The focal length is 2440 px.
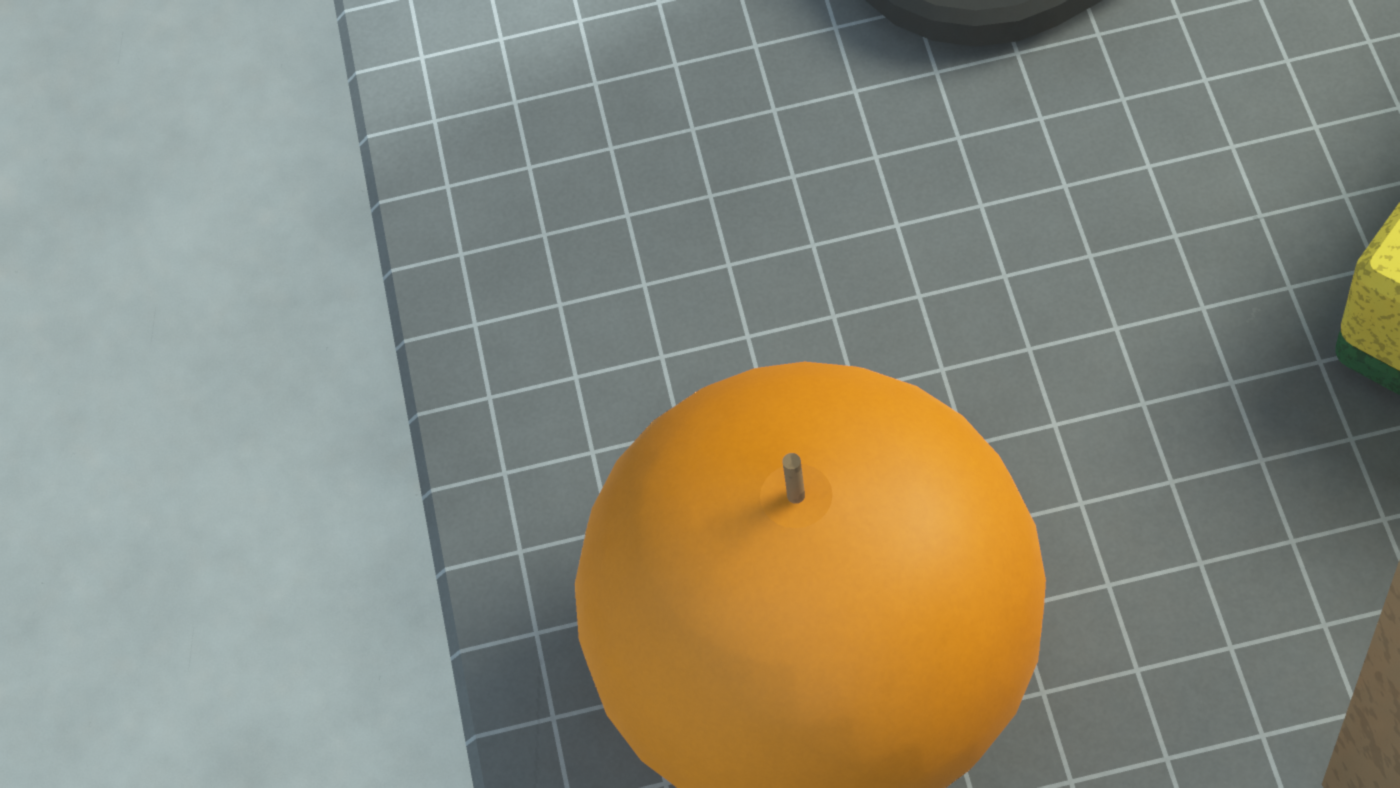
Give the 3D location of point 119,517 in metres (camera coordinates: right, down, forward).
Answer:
(-0.308, 0.066, 1.296)

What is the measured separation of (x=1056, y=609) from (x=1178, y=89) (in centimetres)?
10.7

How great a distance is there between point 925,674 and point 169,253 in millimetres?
1100

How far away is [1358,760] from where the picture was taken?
354mm

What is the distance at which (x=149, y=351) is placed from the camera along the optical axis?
134.7cm

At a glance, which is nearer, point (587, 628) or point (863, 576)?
point (863, 576)

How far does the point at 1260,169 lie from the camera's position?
0.435 m

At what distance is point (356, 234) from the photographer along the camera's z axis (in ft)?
4.502

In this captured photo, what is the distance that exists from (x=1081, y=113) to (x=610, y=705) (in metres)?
0.155

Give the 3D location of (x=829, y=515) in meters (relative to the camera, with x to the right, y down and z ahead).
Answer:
(0.018, 0.017, 0.337)

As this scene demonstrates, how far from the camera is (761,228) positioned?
0.439 m

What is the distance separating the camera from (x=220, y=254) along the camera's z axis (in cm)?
137.4

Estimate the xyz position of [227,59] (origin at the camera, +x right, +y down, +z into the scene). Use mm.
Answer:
(-280, -198, 1444)

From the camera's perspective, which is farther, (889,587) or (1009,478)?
(1009,478)

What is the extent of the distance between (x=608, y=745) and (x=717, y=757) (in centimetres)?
5.3

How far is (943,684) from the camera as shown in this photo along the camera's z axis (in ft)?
1.109

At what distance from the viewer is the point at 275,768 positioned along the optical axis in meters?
1.216

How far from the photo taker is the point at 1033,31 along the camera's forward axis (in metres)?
0.448

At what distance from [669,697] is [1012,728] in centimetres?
7.1

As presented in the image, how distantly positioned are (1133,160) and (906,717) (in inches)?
5.60
